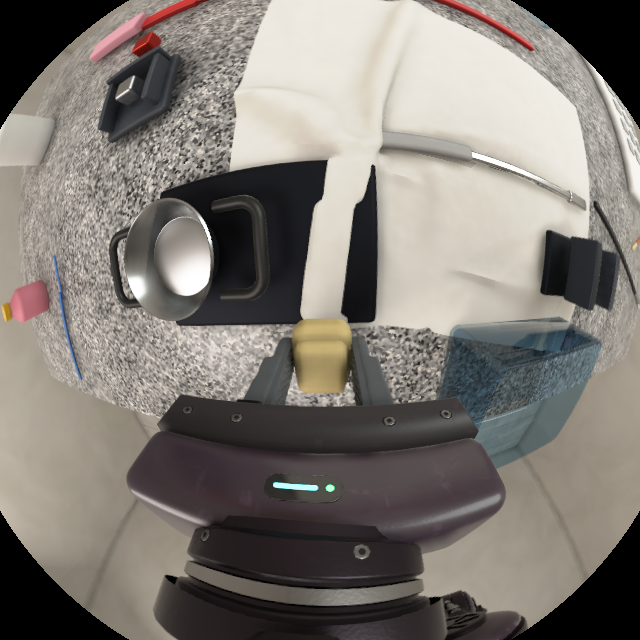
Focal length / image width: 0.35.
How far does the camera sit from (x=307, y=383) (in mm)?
137

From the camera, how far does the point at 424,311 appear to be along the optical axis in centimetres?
20.1

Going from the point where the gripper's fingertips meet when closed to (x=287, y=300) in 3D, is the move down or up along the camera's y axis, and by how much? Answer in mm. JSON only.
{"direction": "up", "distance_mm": 37}

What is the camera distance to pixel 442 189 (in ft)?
0.511

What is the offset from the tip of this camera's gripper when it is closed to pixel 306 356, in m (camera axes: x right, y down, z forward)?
(-0.010, 0.000, -0.033)

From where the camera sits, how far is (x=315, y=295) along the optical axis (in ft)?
0.599

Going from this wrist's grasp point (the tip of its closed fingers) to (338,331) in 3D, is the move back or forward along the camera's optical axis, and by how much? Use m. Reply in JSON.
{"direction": "back", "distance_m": 0.023}

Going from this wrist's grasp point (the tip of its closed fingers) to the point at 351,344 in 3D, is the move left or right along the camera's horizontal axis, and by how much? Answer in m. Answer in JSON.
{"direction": "right", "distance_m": 0.019}

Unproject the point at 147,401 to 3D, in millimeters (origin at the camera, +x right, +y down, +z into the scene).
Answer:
(-276, 131, 269)

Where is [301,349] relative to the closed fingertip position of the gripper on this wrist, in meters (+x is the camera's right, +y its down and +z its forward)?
(-0.013, -0.004, -0.032)

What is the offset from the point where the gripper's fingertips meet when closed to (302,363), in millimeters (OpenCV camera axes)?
(-12, 5, -30)

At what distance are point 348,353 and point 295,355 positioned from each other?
0.036 metres

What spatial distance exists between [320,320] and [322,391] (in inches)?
1.84

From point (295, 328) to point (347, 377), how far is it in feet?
0.164

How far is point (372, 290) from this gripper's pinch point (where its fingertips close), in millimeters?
64

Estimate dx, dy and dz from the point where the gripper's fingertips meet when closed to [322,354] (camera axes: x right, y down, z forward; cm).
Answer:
(0.0, -0.1, -3.3)

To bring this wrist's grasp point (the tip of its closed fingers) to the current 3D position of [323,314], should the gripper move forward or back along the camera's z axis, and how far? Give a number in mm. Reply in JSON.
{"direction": "forward", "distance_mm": 26}

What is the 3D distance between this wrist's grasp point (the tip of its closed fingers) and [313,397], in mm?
105

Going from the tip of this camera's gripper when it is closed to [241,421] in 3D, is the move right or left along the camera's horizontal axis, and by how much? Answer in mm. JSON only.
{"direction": "left", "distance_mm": 28}

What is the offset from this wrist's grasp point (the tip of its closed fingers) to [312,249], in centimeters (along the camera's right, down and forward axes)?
(-0.8, -7.6, 0.6)
